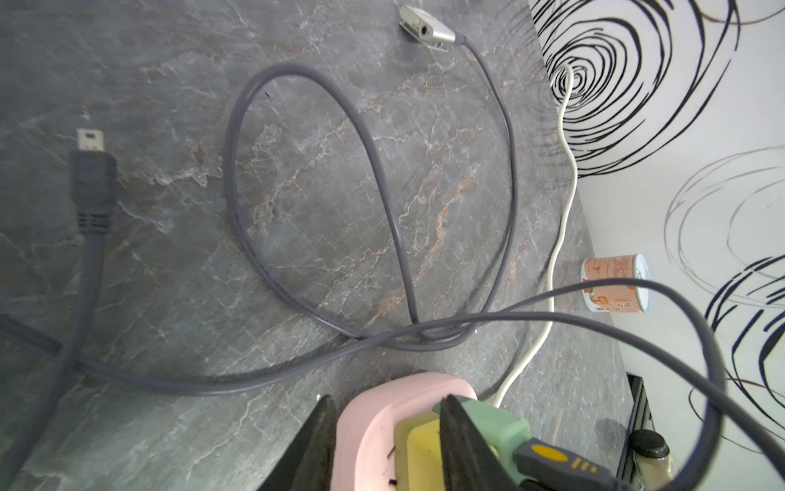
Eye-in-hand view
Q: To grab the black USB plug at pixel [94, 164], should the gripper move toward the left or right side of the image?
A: left
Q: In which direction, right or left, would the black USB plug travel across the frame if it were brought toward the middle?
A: right
